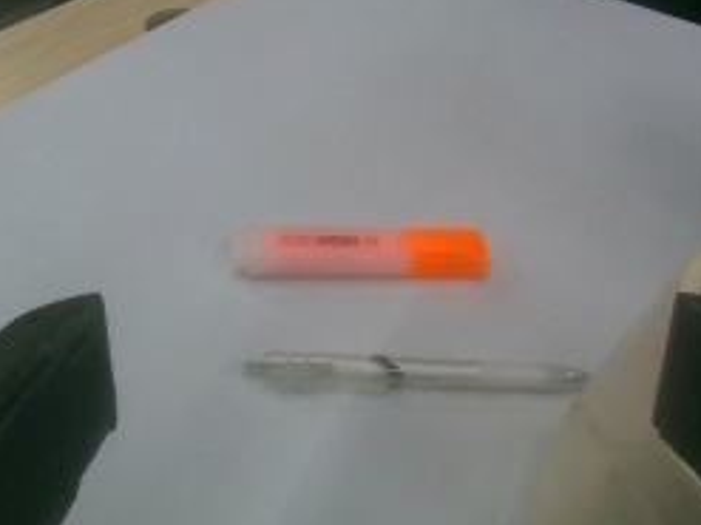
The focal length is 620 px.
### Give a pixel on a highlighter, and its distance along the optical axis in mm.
(364, 256), 280 mm

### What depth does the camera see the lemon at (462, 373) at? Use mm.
I don't see a lemon.

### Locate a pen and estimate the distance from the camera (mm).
(415, 373), 250 mm

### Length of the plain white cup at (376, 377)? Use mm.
No plain white cup in view, so I can't say.

